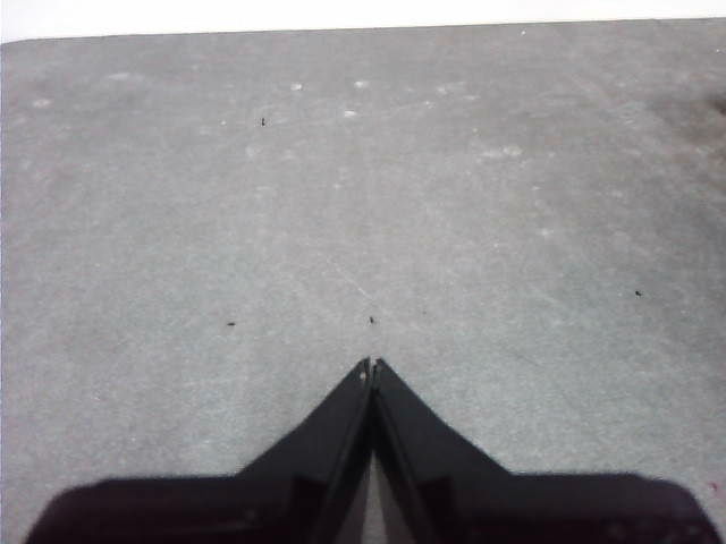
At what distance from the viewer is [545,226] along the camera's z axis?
332 mm

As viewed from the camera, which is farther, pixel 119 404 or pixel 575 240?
pixel 575 240

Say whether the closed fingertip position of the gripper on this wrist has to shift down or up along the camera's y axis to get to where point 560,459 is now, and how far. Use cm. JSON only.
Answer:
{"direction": "down", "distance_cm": 4.8}

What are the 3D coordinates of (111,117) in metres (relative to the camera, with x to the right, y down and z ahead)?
(-0.231, -0.139, 0.461)

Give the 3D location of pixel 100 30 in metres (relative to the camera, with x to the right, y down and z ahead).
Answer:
(-0.340, -0.305, 0.647)

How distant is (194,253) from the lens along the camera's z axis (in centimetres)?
31.1

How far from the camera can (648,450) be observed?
21.1 cm

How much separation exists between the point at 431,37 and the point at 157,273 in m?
0.488

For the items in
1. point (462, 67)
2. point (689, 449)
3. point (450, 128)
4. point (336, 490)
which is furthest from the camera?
point (462, 67)

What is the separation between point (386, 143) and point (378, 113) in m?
0.058

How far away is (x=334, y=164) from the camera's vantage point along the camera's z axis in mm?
394

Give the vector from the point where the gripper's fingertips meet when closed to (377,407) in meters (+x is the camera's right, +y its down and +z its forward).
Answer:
(0.001, 0.001, -0.026)

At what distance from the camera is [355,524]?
0.106 m

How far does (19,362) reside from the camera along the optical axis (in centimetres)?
24.8

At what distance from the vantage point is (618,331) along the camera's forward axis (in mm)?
261

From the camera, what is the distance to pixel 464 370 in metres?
0.243

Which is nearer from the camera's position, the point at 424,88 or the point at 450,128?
the point at 450,128

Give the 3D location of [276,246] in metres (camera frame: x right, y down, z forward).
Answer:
(-0.058, -0.016, 0.315)

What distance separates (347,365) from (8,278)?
205mm

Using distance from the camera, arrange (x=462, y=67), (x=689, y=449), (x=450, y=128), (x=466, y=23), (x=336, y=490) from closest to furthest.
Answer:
(x=336, y=490)
(x=689, y=449)
(x=450, y=128)
(x=462, y=67)
(x=466, y=23)

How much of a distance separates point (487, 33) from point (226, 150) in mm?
404

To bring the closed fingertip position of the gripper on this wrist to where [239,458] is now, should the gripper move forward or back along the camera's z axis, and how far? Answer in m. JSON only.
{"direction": "forward", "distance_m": 0.076}

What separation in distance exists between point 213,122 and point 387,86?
17.5 cm

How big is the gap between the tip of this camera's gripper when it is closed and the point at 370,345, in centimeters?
12.2

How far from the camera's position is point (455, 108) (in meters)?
0.475

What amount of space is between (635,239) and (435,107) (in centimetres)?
23.1

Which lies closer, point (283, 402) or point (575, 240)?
point (283, 402)
